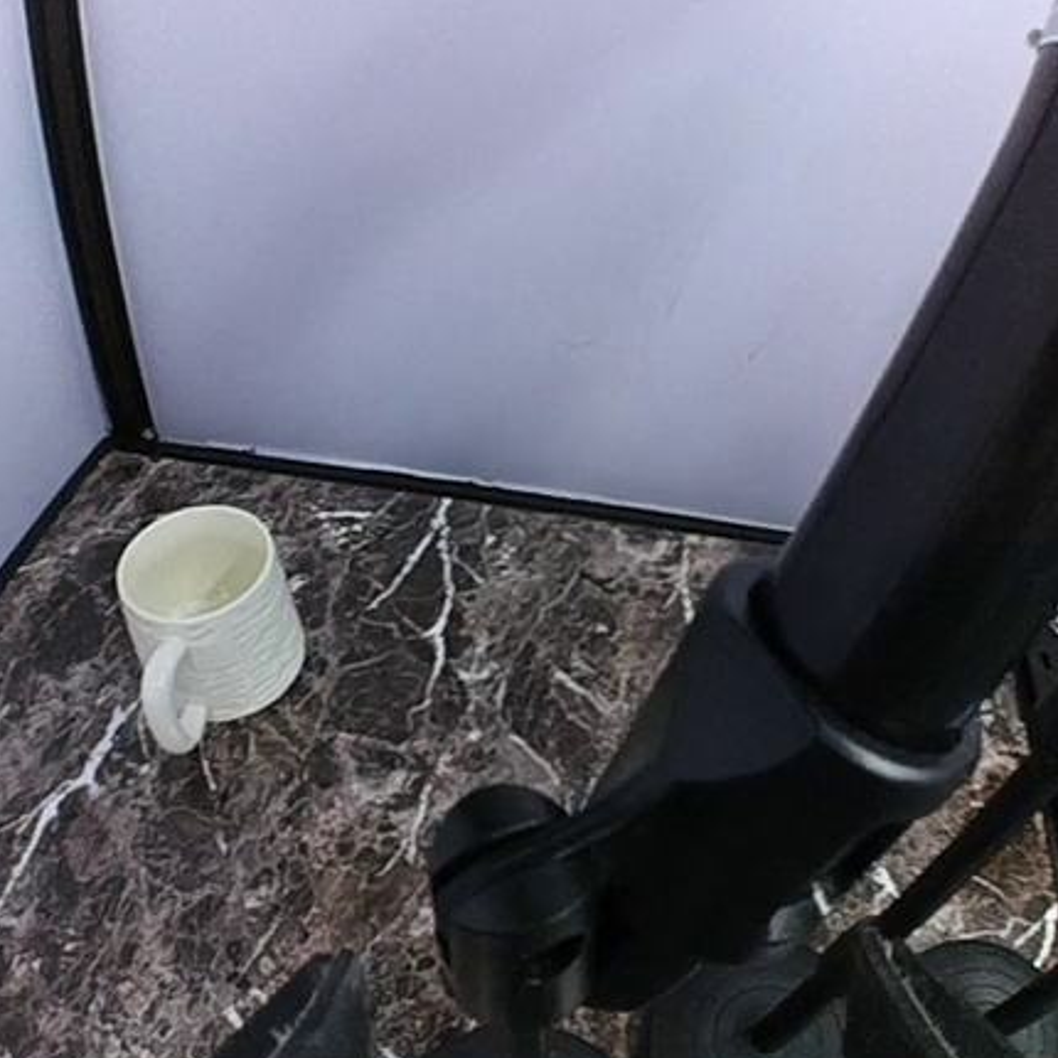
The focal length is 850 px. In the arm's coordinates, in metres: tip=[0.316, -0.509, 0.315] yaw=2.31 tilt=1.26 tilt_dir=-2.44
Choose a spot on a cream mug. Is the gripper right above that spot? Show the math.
Cream mug: pixel (202, 584)
Going straight down, the gripper lands: below the image
Gap right in the image ~ -0.214 m
Gap up in the image ~ 0.301 m
Image right, in the arm's axes = (cos(yaw), sin(yaw)) = (cos(2.31), sin(2.31)) = (-0.674, 0.739)
Image up, in the arm's axes = (-sin(yaw), cos(yaw)) = (-0.739, -0.674)
Move = gap right * image right + gap up * image up = -0.214 * (-0.674, 0.739) + 0.301 * (-0.739, -0.674) = (-0.078, -0.361) m
Goal = tip + move = (0.316, -0.509) + (-0.078, -0.361) = (0.238, -0.870) m
Length of the move = sqrt((-0.078)**2 + (-0.361)**2) = 0.369 m
Lined up (within 0.02 m)? 0.369 >= 0.02, so no
